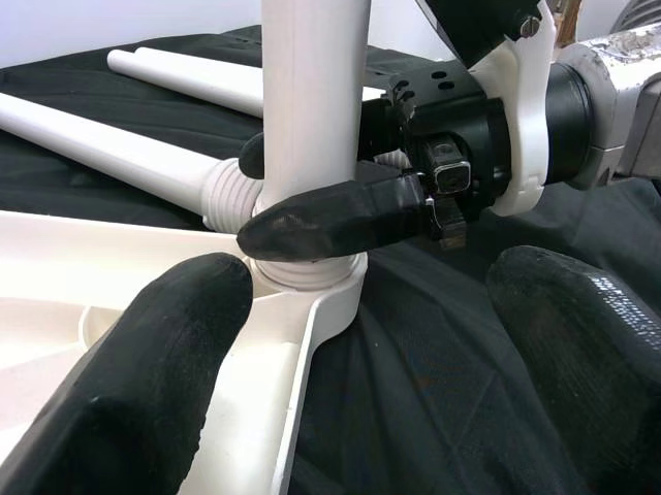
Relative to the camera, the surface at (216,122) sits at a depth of 413 millimetres.
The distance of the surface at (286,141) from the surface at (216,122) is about 289 millimetres.
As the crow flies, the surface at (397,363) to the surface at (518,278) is 129 millimetres.
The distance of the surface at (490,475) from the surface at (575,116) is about 147 millimetres.
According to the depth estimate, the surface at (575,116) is 160 millimetres from the camera.
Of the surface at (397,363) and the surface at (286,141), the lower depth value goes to the surface at (286,141).
